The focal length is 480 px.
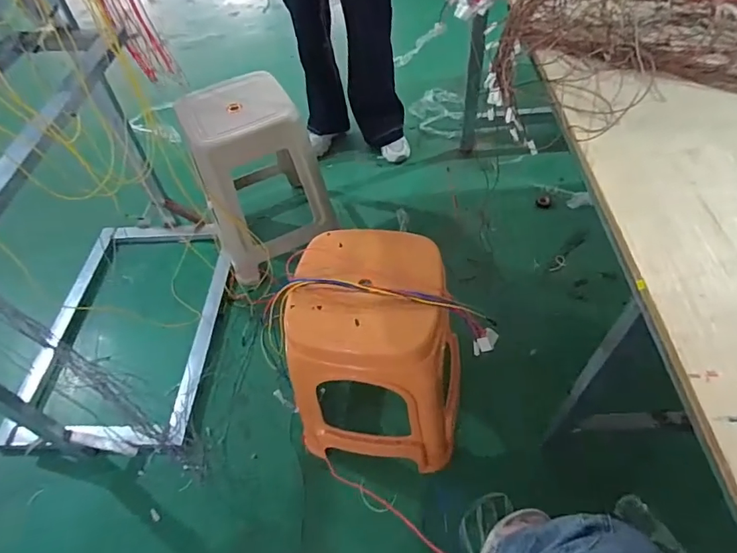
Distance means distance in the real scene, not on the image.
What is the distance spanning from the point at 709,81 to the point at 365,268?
60.4cm

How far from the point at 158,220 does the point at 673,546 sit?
156.3 centimetres

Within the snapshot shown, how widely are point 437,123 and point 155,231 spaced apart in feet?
3.502

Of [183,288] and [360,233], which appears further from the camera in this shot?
[183,288]

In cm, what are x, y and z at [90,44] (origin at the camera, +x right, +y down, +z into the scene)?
(-67.2, -56.0, 115.0)

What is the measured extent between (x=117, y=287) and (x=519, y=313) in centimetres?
115.6

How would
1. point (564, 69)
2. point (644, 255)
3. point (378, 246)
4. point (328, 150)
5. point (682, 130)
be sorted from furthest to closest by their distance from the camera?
point (328, 150) → point (378, 246) → point (564, 69) → point (682, 130) → point (644, 255)

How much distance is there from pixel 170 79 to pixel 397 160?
75.6 cm

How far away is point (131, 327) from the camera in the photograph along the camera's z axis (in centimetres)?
141.3

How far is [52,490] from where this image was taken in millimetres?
1133

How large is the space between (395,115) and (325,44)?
1.159ft

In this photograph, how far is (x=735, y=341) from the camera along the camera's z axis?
465 mm

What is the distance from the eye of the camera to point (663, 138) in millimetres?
638

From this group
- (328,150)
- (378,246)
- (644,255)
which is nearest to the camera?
(644,255)

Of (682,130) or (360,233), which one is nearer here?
(682,130)

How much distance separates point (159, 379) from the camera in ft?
4.637

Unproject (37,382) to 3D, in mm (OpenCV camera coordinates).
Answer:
(-838, 269, 1203)

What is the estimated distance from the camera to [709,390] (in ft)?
1.425

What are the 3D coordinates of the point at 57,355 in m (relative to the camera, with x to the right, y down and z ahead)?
(-0.832, 0.212, 1.273)

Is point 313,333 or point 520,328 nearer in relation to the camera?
point 313,333

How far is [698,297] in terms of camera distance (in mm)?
492

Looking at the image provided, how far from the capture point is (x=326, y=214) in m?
1.356

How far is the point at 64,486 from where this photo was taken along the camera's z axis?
115.2 cm
